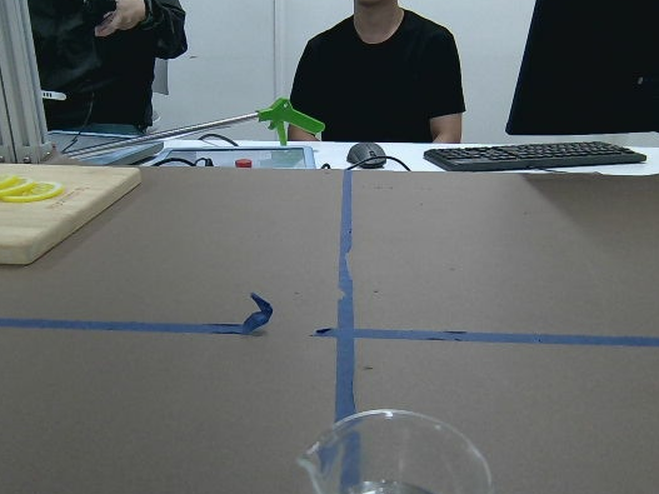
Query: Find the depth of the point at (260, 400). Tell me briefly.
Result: About 28.4 cm from the camera.
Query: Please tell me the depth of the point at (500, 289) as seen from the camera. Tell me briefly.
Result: About 41.1 cm from the camera.
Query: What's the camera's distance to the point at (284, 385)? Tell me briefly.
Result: Looks like 29.6 cm.
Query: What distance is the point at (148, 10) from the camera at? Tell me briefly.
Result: Around 157.0 cm.
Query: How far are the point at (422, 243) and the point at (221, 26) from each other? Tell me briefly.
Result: 225.5 cm or so.
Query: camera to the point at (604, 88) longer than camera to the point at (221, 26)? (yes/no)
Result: No
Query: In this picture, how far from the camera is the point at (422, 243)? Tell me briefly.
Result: Its depth is about 49.1 cm.
